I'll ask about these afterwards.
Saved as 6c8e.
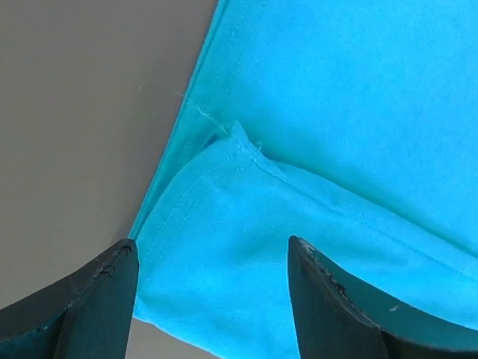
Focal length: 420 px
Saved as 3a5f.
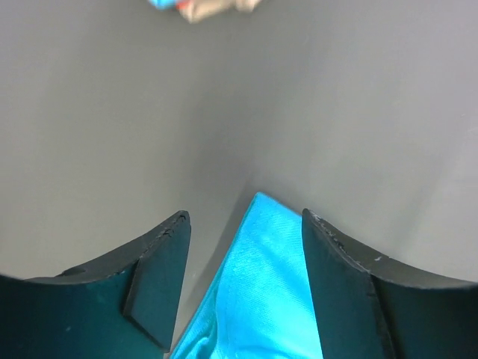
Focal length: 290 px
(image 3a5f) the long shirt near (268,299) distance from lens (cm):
21
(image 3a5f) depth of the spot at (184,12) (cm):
20
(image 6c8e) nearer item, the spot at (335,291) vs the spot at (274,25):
spot at (335,291)
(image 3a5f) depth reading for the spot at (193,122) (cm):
21
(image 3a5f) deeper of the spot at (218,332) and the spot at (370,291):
spot at (218,332)
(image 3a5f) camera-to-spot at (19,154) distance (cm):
21
